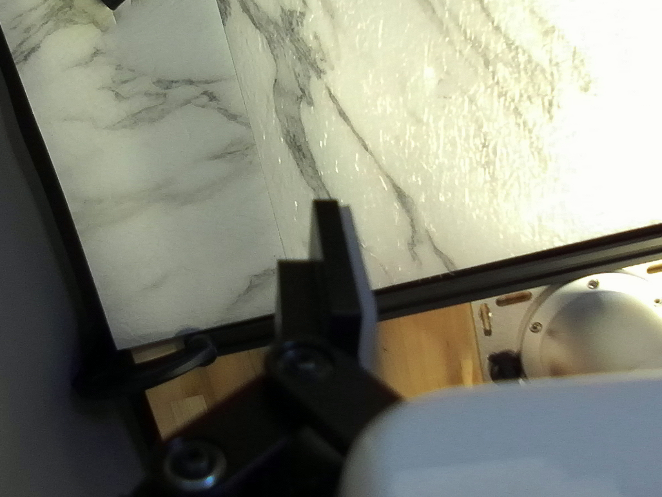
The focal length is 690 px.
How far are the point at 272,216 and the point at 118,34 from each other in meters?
0.18

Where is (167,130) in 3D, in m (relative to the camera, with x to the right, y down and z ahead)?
(-0.123, -0.088, 0.520)

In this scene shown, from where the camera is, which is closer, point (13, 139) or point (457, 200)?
point (13, 139)

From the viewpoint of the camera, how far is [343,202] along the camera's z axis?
1.808ft

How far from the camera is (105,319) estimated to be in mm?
569

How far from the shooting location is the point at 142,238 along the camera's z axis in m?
0.55

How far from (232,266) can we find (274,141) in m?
0.11

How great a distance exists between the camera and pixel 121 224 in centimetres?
54.2

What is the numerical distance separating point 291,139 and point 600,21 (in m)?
0.23

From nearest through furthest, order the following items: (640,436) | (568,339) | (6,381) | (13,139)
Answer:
(640,436), (6,381), (13,139), (568,339)

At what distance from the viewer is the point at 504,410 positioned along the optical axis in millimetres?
82

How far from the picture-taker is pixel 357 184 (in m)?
0.55

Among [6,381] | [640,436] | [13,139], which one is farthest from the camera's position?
[13,139]

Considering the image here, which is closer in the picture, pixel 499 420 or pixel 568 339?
pixel 499 420

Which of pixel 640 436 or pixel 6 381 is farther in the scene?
pixel 6 381

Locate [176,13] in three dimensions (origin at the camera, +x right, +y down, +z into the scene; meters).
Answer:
(-0.109, -0.167, 0.492)

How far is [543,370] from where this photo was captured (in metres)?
0.57

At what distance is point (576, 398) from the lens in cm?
8.4

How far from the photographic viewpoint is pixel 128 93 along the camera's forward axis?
508 mm

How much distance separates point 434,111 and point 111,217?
0.851 feet

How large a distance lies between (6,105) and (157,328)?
0.692ft

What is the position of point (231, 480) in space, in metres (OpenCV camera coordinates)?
(-0.013, 0.031, 0.094)

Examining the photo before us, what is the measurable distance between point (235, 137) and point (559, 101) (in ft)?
0.79
